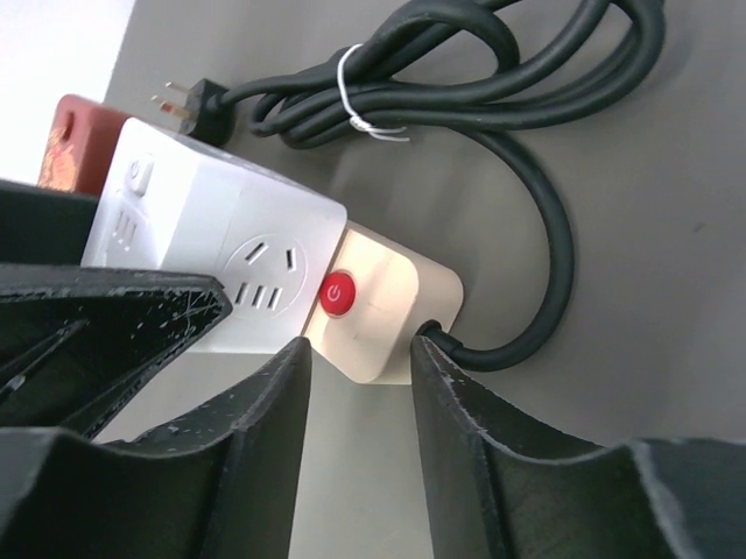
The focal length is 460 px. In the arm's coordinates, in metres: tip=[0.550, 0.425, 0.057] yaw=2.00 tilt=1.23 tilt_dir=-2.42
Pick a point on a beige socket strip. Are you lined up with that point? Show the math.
Beige socket strip: pixel (379, 309)
Where the gripper would land if lowered vertically: (364, 345)
Gap right in the picture ≈ 0.006 m
Gap up in the picture ≈ 0.011 m
Picture right, in the arm's axes = (cos(yaw), sin(yaw)) = (cos(2.00), sin(2.00)) = (-0.416, 0.909)
Picture up, in the arm's axes = (-sin(yaw), cos(yaw)) = (-0.909, -0.416)
Move = gap right × picture right + gap up × picture up = 0.006 × (-0.416, 0.909) + 0.011 × (-0.909, -0.416) = (-0.012, 0.001) m
Goal = tip + move = (0.550, 0.425) + (-0.012, 0.001) = (0.538, 0.426) m
Length of the move = √((-0.012)² + 0.001²) = 0.012 m
Lined up (within 0.02 m)? 0.012 < 0.02, so yes
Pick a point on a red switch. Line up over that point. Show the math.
Red switch: pixel (337, 292)
Where the gripper would land if lowered vertically: (364, 345)
Gap right in the picture ≈ -0.009 m
Gap up in the picture ≈ 0.018 m
Picture right, in the arm's axes = (cos(yaw), sin(yaw)) = (cos(2.00), sin(2.00)) = (-0.416, 0.909)
Picture up, in the arm's axes = (-sin(yaw), cos(yaw)) = (-0.909, -0.416)
Move = gap right × picture right + gap up × picture up = -0.009 × (-0.416, 0.909) + 0.018 × (-0.909, -0.416) = (-0.013, -0.016) m
Goal = tip + move = (0.550, 0.425) + (-0.013, -0.016) = (0.537, 0.409) m
Length of the move = √((-0.013)² + (-0.016)²) = 0.021 m
Lined up before the move (within 0.02 m)? 0.021 ≥ 0.02, so no
